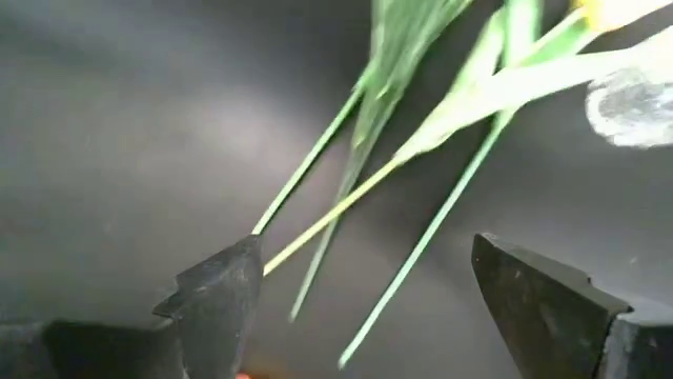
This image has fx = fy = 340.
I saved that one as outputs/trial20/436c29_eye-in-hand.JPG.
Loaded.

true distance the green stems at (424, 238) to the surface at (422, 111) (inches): 3.0
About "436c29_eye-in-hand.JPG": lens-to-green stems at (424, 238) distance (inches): 8.2
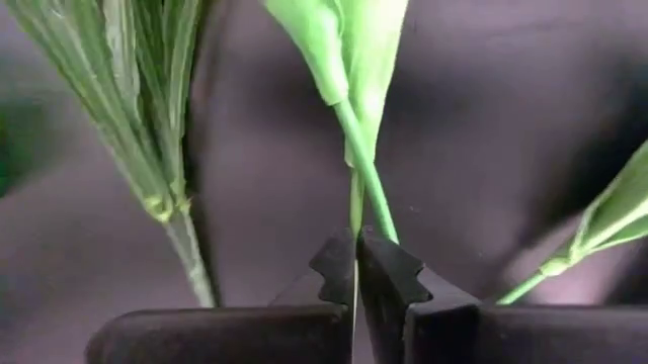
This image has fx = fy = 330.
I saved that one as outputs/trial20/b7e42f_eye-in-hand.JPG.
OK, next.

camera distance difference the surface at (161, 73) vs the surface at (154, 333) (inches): 3.0
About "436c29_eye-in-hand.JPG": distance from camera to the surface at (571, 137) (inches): 7.6
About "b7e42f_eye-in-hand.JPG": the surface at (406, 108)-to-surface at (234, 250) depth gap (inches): 1.5
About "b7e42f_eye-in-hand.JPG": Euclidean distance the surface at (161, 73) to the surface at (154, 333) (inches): 4.0
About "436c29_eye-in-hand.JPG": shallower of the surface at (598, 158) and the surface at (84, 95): surface at (598, 158)
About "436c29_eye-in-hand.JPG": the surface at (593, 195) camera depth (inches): 7.6
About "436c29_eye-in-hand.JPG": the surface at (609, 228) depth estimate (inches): 7.6
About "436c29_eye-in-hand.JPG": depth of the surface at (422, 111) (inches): 8.2
